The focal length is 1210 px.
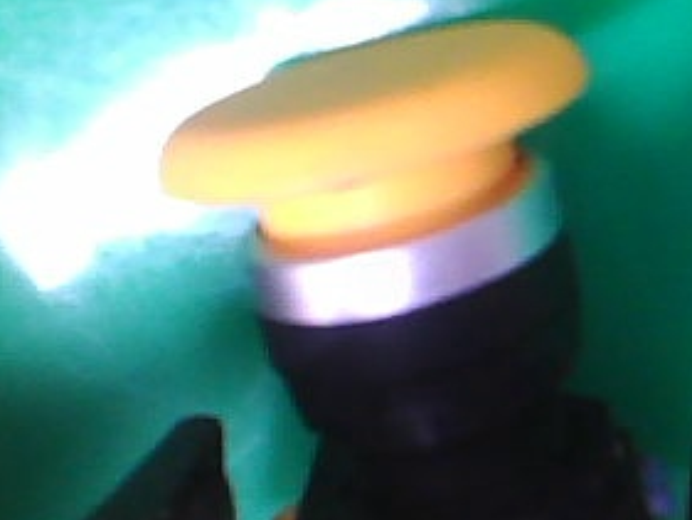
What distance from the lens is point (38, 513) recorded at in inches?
5.52

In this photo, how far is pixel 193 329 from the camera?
0.133 metres

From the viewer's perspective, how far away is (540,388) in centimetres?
10.3

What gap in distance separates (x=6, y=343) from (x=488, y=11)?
0.205ft

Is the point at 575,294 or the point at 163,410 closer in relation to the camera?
the point at 575,294

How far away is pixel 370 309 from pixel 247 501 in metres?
0.046

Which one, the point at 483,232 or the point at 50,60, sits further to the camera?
the point at 50,60

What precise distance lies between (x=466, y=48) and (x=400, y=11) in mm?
20

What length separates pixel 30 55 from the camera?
5.00 inches

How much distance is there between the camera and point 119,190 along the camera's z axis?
0.130m

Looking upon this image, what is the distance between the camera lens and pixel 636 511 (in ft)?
0.347

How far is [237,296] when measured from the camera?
13.2 cm

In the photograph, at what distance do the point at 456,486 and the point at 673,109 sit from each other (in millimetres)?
46

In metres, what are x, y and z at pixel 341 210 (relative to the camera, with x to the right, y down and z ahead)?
(0.000, -0.004, 0.100)

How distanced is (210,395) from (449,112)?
5.3 cm

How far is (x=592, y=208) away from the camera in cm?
12.5

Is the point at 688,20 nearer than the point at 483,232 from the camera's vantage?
No

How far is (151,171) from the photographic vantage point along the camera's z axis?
129 millimetres

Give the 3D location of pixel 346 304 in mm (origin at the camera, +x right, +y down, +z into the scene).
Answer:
(0, 4, 99)

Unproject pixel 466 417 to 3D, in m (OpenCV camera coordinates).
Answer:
(0.010, 0.013, 0.101)
